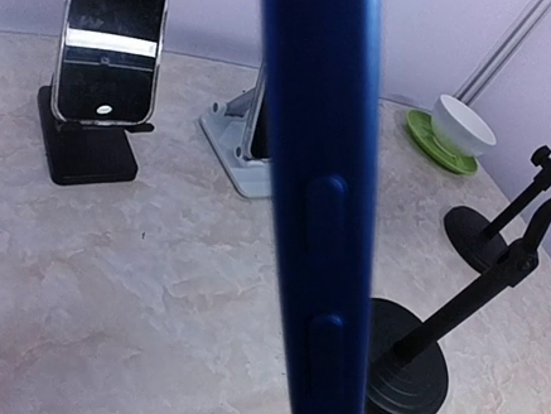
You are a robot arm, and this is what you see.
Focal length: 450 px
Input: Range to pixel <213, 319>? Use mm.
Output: It's about 291 mm away.
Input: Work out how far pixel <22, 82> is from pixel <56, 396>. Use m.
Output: My estimate is 0.283 m.
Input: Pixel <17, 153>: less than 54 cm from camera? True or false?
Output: True
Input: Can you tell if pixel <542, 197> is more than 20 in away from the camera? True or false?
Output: True
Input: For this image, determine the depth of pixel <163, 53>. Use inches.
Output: 19.5 in or so.
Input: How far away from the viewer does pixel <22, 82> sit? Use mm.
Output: 354 mm from the camera.
